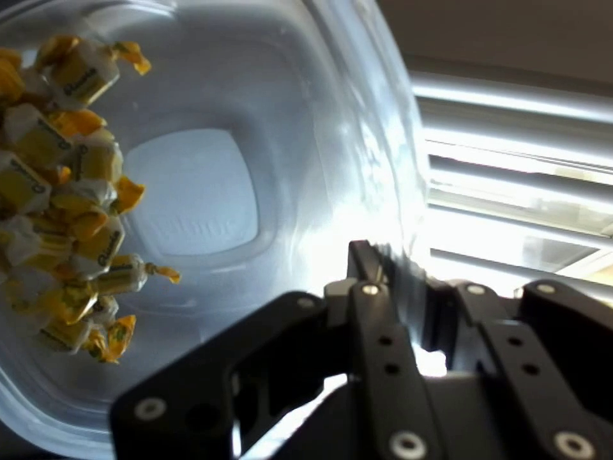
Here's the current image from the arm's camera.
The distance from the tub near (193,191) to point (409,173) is 11.7 cm.
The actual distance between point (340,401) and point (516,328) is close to 4.3 cm.
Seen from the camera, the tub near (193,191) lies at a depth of 23.0 cm.
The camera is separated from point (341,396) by 9.1 cm.
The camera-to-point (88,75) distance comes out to 16.8 cm.
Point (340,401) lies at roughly 9.0 cm from the camera.
